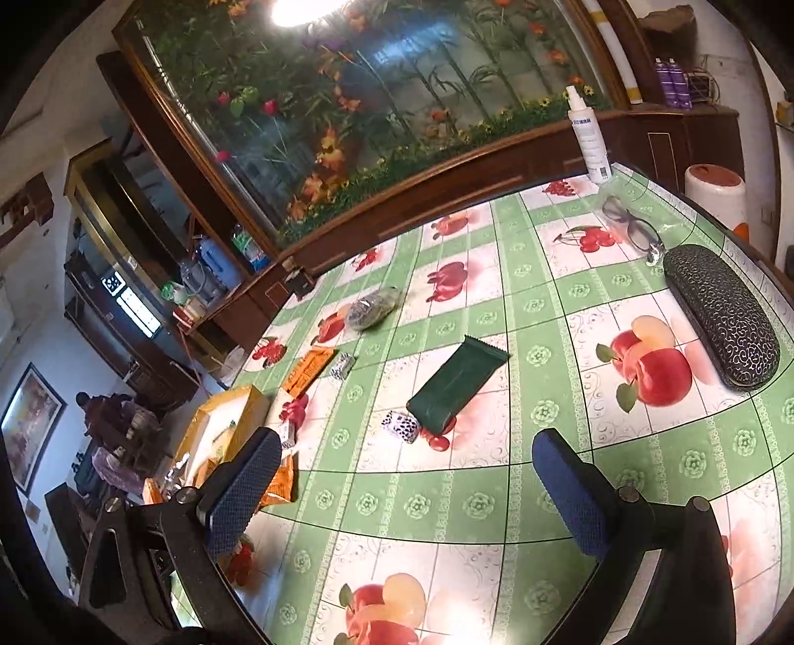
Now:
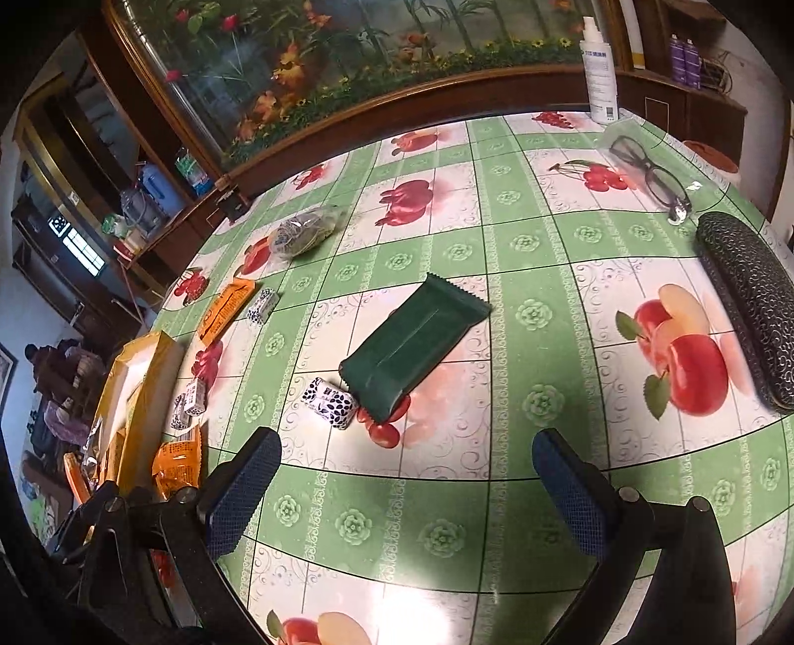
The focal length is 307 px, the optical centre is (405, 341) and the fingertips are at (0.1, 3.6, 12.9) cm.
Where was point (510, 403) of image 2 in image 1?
[522, 414]
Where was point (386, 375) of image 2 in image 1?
[439, 405]
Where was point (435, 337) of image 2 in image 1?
[472, 378]
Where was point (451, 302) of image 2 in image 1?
[482, 354]
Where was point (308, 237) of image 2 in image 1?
[375, 314]
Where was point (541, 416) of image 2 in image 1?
[543, 420]
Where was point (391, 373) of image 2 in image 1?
[443, 404]
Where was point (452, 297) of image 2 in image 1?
[483, 350]
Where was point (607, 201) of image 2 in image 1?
[597, 259]
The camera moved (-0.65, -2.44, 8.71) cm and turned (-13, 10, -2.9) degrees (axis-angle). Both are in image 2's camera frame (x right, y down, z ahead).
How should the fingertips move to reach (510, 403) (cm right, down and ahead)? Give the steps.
In image 1: (522, 414)
Lens distortion: too large to triangulate
Depth ~ 15.1 cm
Right of the camera ~ 5.5 cm
Down from the camera ~ 3.2 cm
Offset = (right, down, depth) - fingertips = (5.5, 3.2, 15.1) - (0.1, 3.6, 12.9) = (5.4, -0.4, 2.2) cm
Between the fingers? no
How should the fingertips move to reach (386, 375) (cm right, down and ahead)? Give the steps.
In image 1: (439, 405)
Lens distortion: too large to triangulate
Depth ~ 17.6 cm
Right of the camera = (x - centre x) * depth / focal length = (386 - 405) * 17.6 / 307 = -1.1 cm
Down from the camera = (y - centre y) * depth / focal length = (375 - 341) * 17.6 / 307 = 1.9 cm
Offset = (right, down, depth) - fingertips = (-1.1, 1.9, 17.6) - (0.1, 3.6, 12.9) = (-1.2, -1.7, 4.7) cm
Between the fingers? no
